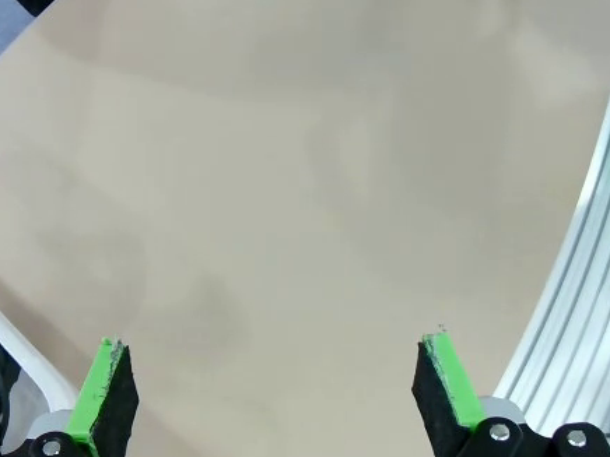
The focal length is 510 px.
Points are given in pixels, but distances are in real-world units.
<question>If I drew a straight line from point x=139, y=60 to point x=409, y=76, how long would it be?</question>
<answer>Approximately 27 cm.</answer>
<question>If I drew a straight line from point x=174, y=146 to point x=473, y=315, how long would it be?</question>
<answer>Approximately 30 cm.</answer>
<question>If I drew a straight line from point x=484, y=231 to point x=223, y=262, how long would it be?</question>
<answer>Approximately 23 cm.</answer>
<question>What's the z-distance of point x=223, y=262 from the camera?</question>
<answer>Approximately 42 cm.</answer>
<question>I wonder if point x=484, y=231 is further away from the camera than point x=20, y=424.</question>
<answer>Yes.</answer>
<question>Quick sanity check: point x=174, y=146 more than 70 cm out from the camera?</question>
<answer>No.</answer>
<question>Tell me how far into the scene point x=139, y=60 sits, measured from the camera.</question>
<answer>Approximately 47 cm.</answer>
